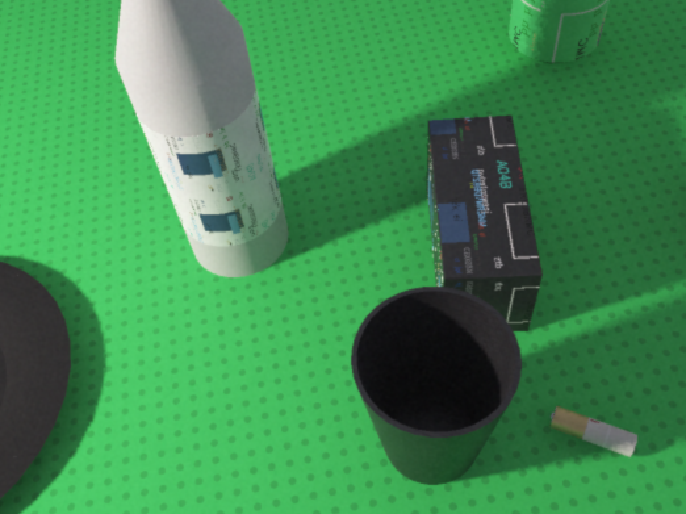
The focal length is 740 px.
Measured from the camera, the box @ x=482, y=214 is 48.6 cm away.
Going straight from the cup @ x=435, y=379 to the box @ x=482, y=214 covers 11.1 cm.
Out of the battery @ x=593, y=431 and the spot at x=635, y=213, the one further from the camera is the spot at x=635, y=213.
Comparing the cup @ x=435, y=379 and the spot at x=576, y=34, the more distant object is the spot at x=576, y=34.
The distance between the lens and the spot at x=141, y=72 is 40.7 cm.
